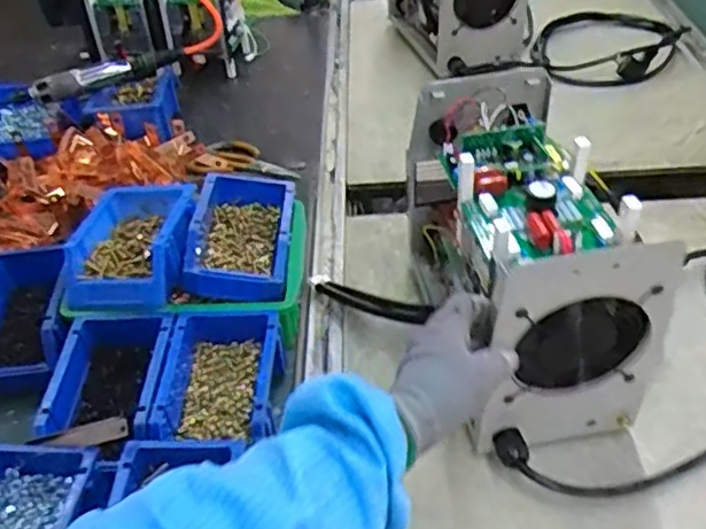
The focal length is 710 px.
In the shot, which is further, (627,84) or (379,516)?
(627,84)

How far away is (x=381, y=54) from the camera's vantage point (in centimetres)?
136.9

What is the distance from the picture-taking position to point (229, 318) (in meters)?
0.699

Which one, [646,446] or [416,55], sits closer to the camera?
[646,446]

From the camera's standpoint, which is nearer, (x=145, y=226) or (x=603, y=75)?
(x=145, y=226)

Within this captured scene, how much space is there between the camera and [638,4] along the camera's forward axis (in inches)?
55.97

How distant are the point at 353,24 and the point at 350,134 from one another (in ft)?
1.500

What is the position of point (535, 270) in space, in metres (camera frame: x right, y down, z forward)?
(0.129, 0.004, 0.508)

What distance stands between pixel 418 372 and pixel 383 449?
0.079 m

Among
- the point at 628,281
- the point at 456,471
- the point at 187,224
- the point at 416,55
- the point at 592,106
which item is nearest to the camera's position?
the point at 628,281

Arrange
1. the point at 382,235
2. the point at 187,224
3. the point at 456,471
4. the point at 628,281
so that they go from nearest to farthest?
the point at 628,281 < the point at 456,471 < the point at 187,224 < the point at 382,235

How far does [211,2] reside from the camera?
1117 millimetres

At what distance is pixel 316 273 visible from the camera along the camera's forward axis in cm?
85.7

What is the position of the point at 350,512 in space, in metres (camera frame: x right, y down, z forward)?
(-0.001, 0.142, 0.408)

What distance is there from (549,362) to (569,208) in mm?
139

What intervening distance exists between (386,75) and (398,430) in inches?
38.77

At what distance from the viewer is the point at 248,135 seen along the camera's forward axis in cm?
114.8

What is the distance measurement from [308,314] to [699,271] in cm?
44.9

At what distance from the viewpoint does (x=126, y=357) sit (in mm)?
706

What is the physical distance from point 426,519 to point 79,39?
116.4cm

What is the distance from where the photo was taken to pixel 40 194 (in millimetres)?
948

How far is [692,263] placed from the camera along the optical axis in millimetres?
822

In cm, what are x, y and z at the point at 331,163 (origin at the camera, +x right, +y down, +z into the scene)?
(-3.2, -14.9, 104.3)
